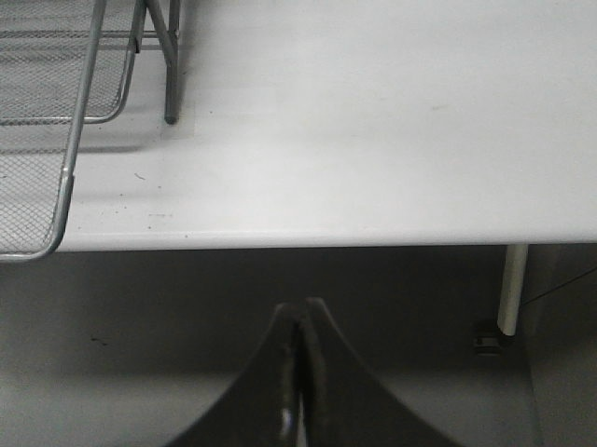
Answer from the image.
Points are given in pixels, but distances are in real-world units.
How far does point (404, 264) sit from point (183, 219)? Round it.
82 centimetres
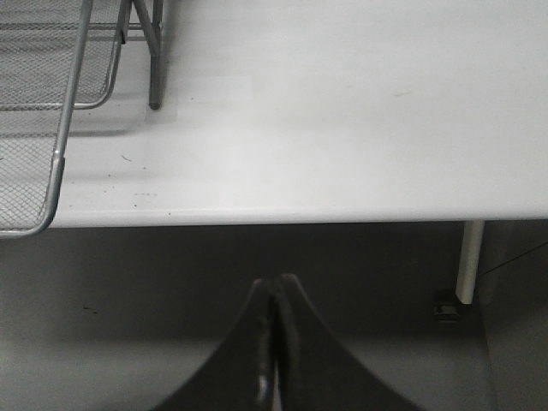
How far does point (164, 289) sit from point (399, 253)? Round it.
61 centimetres
